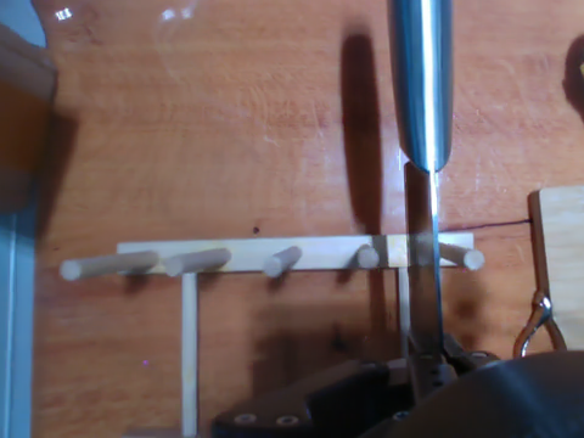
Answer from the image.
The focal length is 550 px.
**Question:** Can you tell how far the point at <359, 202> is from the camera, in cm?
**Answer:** Looks like 34.2 centimeters.

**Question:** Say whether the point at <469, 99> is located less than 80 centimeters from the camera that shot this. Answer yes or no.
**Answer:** yes

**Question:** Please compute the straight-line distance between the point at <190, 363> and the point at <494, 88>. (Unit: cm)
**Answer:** Best guess: 25.5 centimeters.

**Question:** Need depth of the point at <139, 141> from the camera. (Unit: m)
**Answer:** Approximately 0.360 meters.

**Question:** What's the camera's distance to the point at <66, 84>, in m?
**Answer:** Roughly 0.366 meters from the viewpoint.

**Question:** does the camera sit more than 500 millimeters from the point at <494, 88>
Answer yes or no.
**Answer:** no

